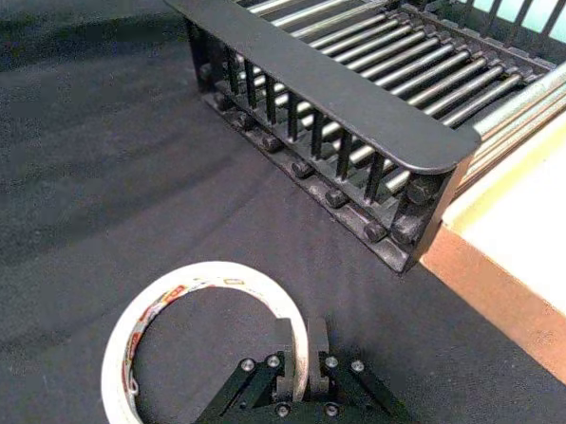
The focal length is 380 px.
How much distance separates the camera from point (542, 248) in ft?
0.680

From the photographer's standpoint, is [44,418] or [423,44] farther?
[423,44]

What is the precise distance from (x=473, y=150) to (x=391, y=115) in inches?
1.32

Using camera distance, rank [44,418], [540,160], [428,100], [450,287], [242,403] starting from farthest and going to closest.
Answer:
[428,100] → [540,160] → [450,287] → [44,418] → [242,403]

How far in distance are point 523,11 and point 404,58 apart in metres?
0.093

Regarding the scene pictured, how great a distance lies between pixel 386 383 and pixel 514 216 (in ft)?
0.430

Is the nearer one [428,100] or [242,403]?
[242,403]

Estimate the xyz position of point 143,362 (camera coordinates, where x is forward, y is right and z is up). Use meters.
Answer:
(0.176, -0.066, -0.072)

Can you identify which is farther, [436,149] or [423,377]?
[423,377]

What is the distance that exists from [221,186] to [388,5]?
26.3 centimetres

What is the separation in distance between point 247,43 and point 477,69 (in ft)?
0.725

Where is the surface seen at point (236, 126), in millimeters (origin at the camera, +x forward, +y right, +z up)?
(279, -34, 64)

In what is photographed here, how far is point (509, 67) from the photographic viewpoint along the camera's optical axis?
309 mm

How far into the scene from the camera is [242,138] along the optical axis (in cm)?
27.7

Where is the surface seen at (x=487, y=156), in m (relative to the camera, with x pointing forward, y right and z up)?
(0.182, 0.101, 0.027)

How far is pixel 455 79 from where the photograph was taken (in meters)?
0.296

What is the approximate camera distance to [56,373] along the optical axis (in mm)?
175

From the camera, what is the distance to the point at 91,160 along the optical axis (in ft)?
0.878

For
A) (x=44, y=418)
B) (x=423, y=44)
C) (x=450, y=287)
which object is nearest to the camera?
(x=44, y=418)

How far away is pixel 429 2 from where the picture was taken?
0.358 meters

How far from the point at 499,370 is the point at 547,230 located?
0.096m

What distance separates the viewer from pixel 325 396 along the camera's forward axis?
0.149 m

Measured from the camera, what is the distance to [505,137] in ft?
0.596
